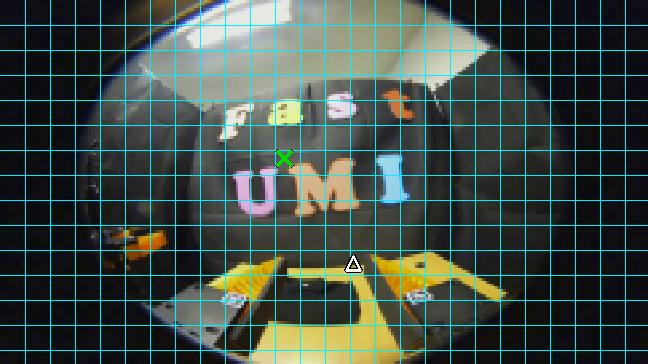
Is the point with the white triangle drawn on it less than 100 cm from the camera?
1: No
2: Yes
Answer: 2
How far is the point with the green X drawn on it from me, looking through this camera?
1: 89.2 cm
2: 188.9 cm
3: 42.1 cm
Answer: 1
